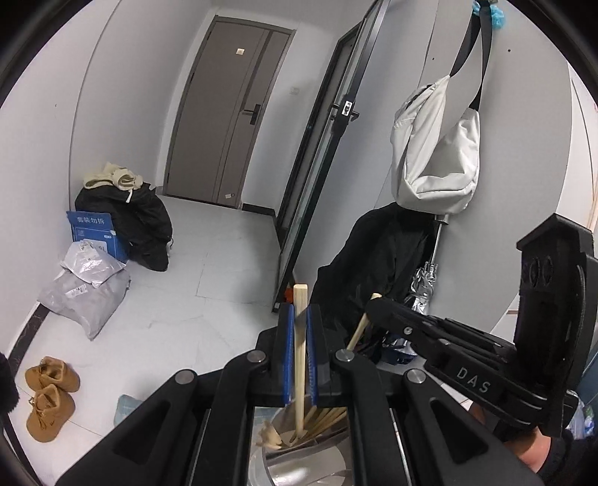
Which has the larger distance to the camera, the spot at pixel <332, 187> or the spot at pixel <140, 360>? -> spot at pixel <332, 187>
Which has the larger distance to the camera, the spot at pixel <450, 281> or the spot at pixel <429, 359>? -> spot at pixel <450, 281>
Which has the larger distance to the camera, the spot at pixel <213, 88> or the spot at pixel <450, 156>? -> spot at pixel <213, 88>
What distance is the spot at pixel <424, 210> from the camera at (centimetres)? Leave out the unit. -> 37.4
